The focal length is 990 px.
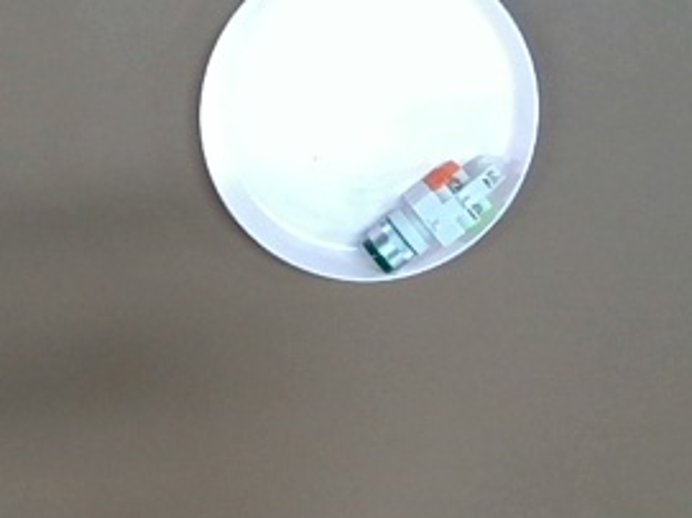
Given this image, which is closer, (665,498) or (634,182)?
(634,182)

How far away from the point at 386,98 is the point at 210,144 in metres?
0.102

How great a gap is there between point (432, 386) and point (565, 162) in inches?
5.95

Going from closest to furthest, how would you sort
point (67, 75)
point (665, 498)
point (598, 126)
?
point (67, 75) → point (598, 126) → point (665, 498)

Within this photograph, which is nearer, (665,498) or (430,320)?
(430,320)

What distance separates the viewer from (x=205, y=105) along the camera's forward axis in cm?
53.8

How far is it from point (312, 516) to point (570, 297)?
0.665 ft

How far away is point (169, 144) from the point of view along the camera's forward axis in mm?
555

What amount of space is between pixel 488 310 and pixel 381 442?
0.102 m

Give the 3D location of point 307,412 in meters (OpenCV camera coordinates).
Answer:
(-0.024, 0.091, 0.598)

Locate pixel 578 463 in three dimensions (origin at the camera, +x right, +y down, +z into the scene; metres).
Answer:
(0.137, 0.122, 0.620)

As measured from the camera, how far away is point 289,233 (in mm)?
567

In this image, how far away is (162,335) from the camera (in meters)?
0.579

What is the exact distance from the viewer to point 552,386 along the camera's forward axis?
1.991 ft

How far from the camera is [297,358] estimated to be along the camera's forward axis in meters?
0.590

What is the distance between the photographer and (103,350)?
578mm

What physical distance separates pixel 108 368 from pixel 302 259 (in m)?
0.135

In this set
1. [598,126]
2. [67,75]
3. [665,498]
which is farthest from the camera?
[665,498]

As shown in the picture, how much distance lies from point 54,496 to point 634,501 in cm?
35.2

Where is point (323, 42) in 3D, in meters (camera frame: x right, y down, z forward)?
(-0.014, -0.121, 0.549)

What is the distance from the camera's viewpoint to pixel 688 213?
23.28 inches

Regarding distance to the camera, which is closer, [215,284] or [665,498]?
[215,284]

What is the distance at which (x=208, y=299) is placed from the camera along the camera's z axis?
577mm
